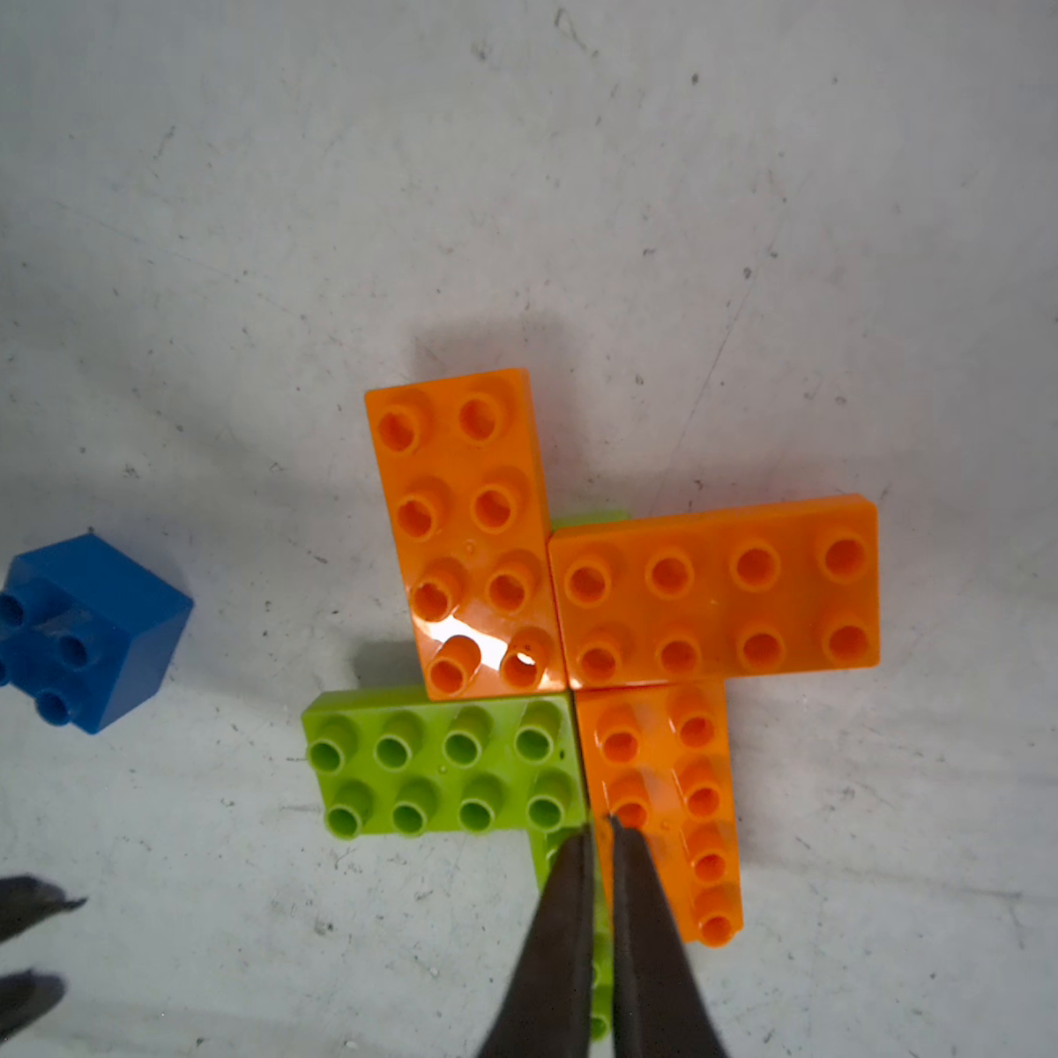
Prompt: Looking through the camera, which side of the lime-green brick located at (420,765) does the blue brick located at (90,622) not sit on, left or right?
Response: right

Prompt: From the camera's perspective, is 'to the right of the blue brick located at (90,622)' a wrong description of where the orange brick located at (455,435) is?
Response: no

